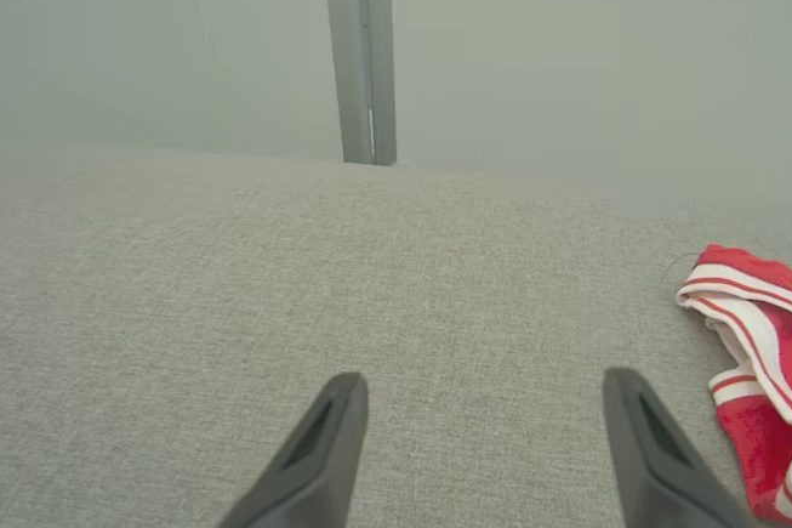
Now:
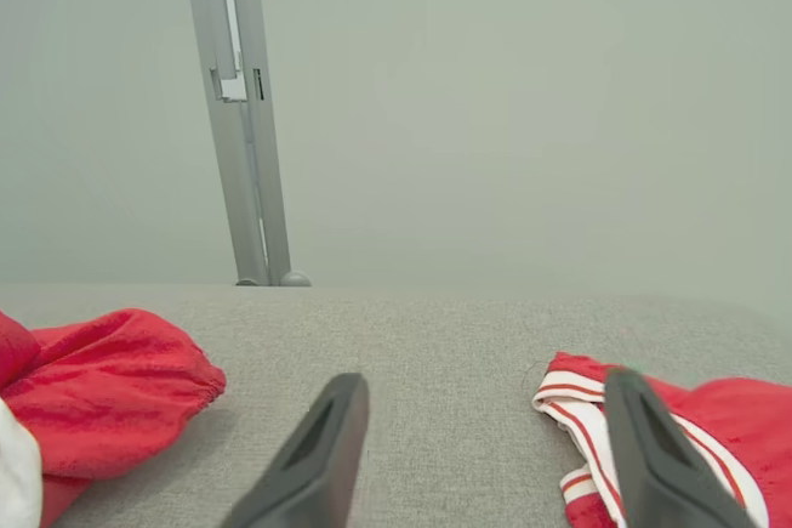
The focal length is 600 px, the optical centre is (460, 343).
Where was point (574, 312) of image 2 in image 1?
[716, 212]
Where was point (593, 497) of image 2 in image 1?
[755, 399]
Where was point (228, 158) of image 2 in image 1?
[341, 34]
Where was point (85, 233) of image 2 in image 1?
[197, 109]
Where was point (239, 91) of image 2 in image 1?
out of view
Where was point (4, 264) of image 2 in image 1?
[120, 137]
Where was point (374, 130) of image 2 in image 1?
[496, 8]
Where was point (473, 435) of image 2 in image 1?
[609, 325]
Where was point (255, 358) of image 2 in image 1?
[375, 229]
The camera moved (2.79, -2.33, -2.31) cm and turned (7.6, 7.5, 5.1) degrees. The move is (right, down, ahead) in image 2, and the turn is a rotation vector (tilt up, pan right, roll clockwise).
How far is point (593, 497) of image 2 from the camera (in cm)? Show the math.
In image 1: (755, 399)
Lens distortion: small
With the camera's turn undone = (755, 399) rotated by (-7.6, -7.5, -5.1) degrees = (674, 453)
Disparity in x = 674 - 593 = 81 px
Pixels from centre = 674 - 460 = 214 px
Depth = (focal length · move right - pixels from centre · move ahead) / disparity = (600 · 2.79 - 214 · (-2.31)) / 81 = (1674 - (-494.34)) / 81 = 2168.34 / 81 = 26.8 cm
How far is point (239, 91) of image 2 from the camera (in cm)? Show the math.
In image 1: out of view, so can't triangulate
Depth ≈ 71.9 cm
